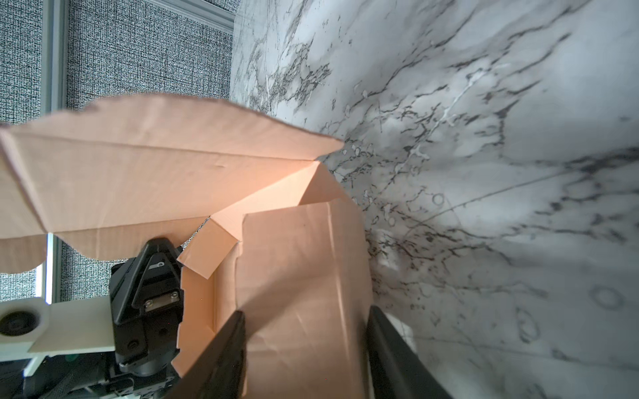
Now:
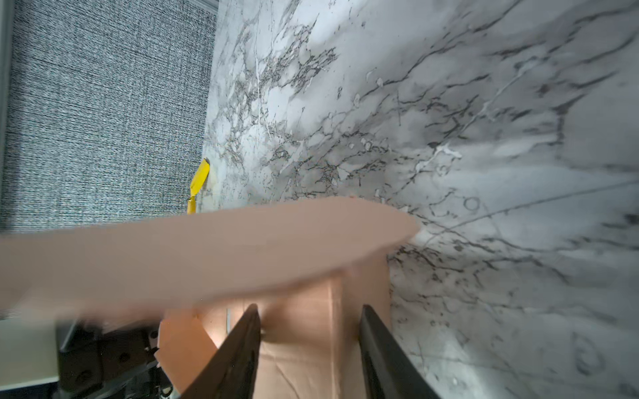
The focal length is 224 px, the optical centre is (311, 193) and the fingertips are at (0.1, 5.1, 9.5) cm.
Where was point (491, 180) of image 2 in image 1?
[452, 177]
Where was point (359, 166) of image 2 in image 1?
[351, 169]
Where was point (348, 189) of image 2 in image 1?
[344, 191]
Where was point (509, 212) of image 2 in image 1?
[466, 205]
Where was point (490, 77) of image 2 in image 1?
[448, 87]
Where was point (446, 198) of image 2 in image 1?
[418, 195]
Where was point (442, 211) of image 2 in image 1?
[416, 207]
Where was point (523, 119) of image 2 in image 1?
[474, 123]
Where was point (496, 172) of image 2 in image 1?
[455, 170]
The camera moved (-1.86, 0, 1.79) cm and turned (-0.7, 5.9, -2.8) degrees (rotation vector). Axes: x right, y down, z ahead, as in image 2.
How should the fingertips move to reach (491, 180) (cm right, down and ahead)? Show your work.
Match in image 1: (452, 177)
Lens distortion: small
Without the rotation = (452, 177) rotated by (0.7, -5.9, 2.8) degrees = (422, 181)
Shift in x = 422 - 491 = -69 px
Pixels from centre = 422 - 311 = 111 px
Depth = (focal length * move right - pixels from centre * move ahead) / shift = (224 * (-1.86) - 111 * 1.79) / (-69) = (-416.64 - 198.69) / (-69) = -615.33 / (-69) = 8.9 cm
Right of the camera = (x - centre x) * depth / focal length = (491 - 311) * 8.9 / 224 = 7.2 cm
Down from the camera = (y - centre y) * depth / focal length = (180 - 193) * 8.9 / 224 = -0.5 cm
Offset = (right, down, depth) - fingertips = (7.2, -0.5, 8.9) - (0.1, 5.1, 9.5) = (7.1, -5.6, -0.6) cm
If I closed now, would that point be between the fingertips? no
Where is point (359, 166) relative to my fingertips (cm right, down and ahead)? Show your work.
Match in image 1: (351, 169)
Lens distortion: small
Without the rotation = (351, 169) rotated by (0.7, -5.9, 2.8) degrees = (329, 168)
Shift in x = 329 - 359 = -30 px
Pixels from centre = 329 - 311 = 18 px
Depth = (focal length * move right - pixels from centre * move ahead) / shift = (224 * (-1.86) - 18 * 1.79) / (-30) = (-416.64 - 32.22) / (-30) = -448.86 / (-30) = 15.0 cm
Right of the camera = (x - centre x) * depth / focal length = (359 - 311) * 15.0 / 224 = 3.2 cm
Down from the camera = (y - centre y) * depth / focal length = (166 - 193) * 15.0 / 224 = -1.8 cm
Offset = (right, down, depth) - fingertips = (3.2, -1.8, 15.0) - (0.1, 5.1, 9.5) = (3.1, -6.9, 5.5) cm
If I closed now, would that point be between the fingertips? no
